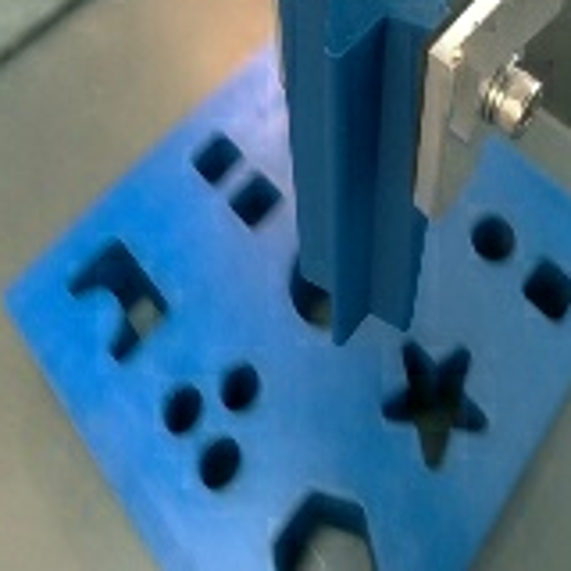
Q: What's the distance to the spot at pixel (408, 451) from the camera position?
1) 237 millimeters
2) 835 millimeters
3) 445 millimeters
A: 1
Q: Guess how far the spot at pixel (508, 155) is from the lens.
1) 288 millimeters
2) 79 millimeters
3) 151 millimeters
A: 1
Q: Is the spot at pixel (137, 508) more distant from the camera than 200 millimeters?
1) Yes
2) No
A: 1
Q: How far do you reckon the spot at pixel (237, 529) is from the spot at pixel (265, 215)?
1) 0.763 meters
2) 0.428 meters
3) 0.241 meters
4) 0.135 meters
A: 4
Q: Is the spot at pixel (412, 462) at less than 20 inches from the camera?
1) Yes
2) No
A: 1
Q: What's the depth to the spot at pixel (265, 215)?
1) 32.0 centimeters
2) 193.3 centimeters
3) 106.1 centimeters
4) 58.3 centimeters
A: 1
